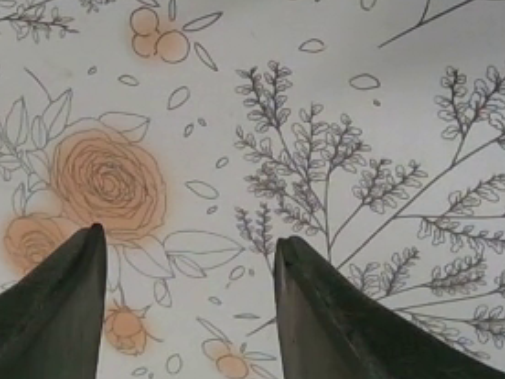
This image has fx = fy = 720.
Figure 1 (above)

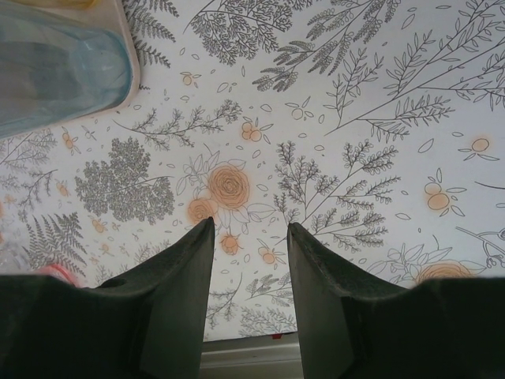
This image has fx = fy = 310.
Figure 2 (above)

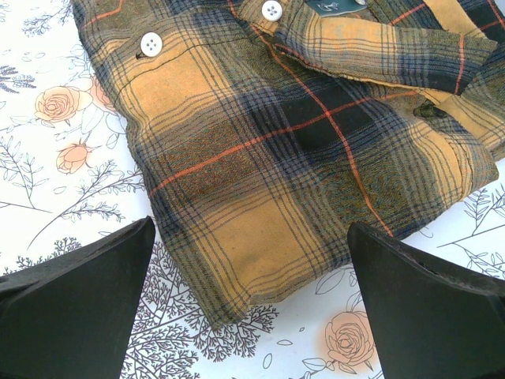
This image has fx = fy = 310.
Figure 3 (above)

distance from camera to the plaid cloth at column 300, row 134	15.6 centimetres.
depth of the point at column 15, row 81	19.6 centimetres.
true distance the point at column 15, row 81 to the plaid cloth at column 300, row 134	18.4 centimetres.
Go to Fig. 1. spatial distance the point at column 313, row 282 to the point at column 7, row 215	14.9 centimetres.
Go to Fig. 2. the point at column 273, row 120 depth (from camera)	23.2 centimetres.
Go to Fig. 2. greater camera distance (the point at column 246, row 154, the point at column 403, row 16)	The point at column 246, row 154.
